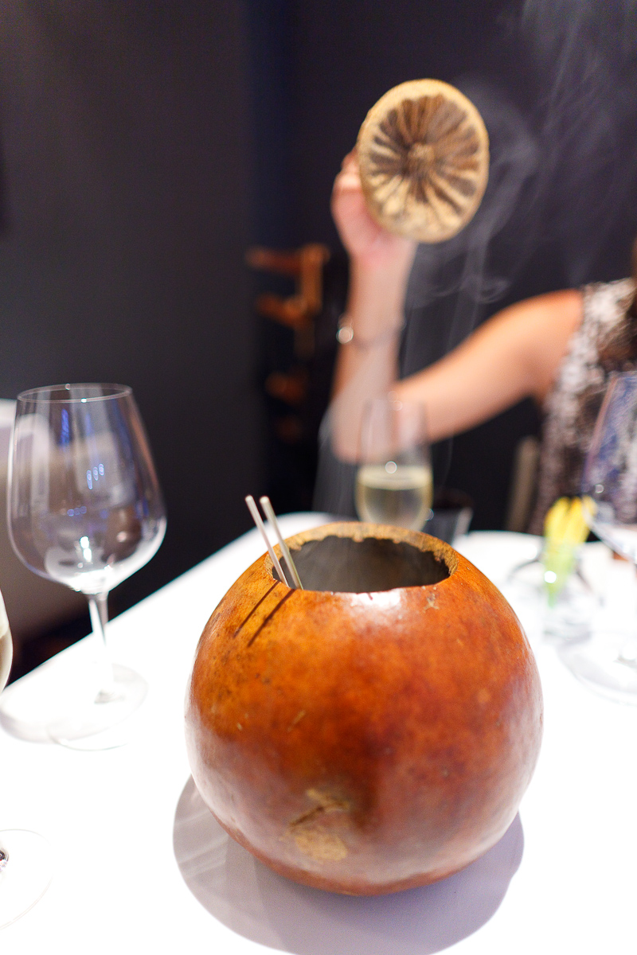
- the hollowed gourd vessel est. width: 16.1 cm
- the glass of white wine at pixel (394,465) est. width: 7.9 cm
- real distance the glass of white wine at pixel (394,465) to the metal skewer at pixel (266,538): 44.8 cm
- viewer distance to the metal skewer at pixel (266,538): 35.4 cm
